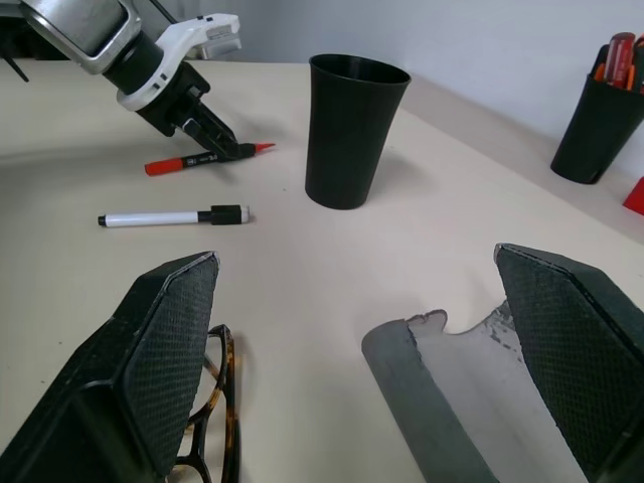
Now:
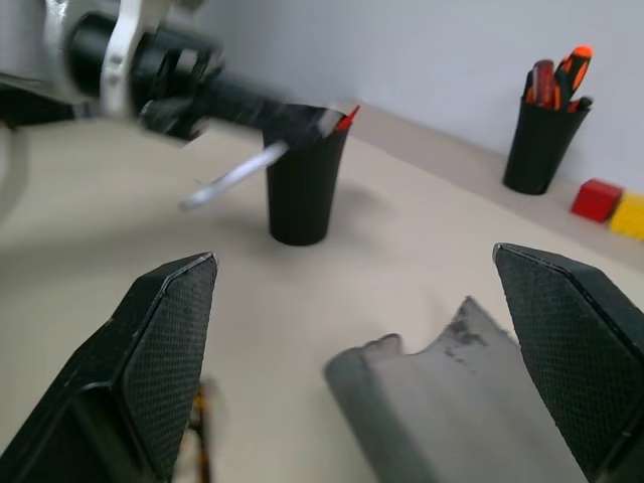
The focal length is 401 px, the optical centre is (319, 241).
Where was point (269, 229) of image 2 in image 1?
[306, 190]
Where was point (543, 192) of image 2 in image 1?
[595, 182]
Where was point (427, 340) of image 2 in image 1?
[470, 321]
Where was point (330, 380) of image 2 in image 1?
[365, 353]
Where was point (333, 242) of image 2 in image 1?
[373, 209]
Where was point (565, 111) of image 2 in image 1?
[637, 92]
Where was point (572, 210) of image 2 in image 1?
[624, 204]
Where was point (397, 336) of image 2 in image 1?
[445, 313]
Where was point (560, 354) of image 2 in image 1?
on the gripper
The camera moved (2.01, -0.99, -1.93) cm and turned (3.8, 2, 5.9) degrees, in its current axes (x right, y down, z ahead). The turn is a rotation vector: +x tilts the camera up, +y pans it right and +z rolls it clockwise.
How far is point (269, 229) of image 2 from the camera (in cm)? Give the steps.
Match in image 1: (306, 190)
Lens distortion: small
Corrected for the turn = (306, 190) rotated by (-3.8, -2, -5.9) degrees = (288, 219)
Shift in x = 288 - 269 = 19 px
Pixels from centre = 288 - 319 = -31 px
Depth = (focal length * move right - pixels from centre * move ahead) / shift = (401 * 2.01 - (-31) * (-1.93)) / 19 = (806.01 - 59.83) / 19 = 746.18 / 19 = 39.3 cm
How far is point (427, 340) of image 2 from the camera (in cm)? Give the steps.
Match in image 1: (470, 321)
Lens distortion: small
Corrected for the turn = (470, 321) rotated by (-3.8, -2, -5.9) degrees = (465, 332)
Shift in x = 465 - 427 = 38 px
Pixels from centre = 465 - 319 = 146 px
Depth = (focal length * move right - pixels from centre * move ahead) / shift = (401 * 2.01 - 146 * (-1.93)) / 38 = (806.01 - (-281.78)) / 38 = 1087.79 / 38 = 28.6 cm
